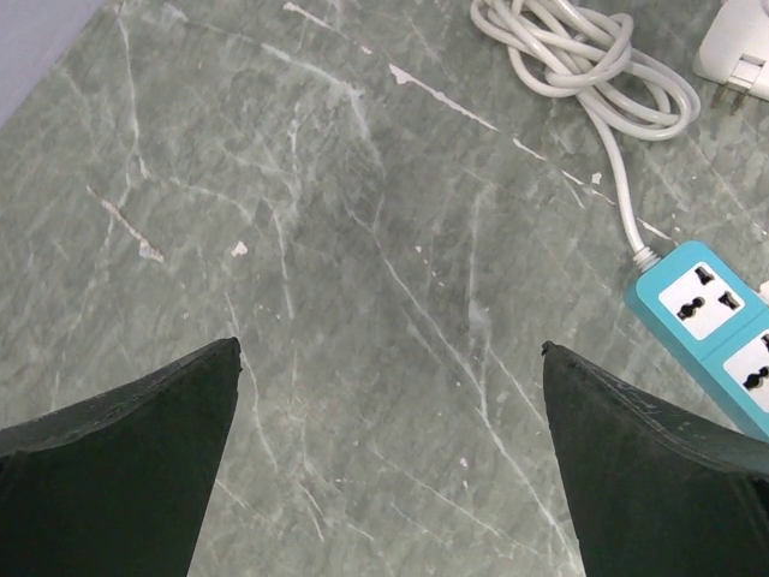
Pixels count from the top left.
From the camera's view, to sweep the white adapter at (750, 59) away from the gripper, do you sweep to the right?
Yes
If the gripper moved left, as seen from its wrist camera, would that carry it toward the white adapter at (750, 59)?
No
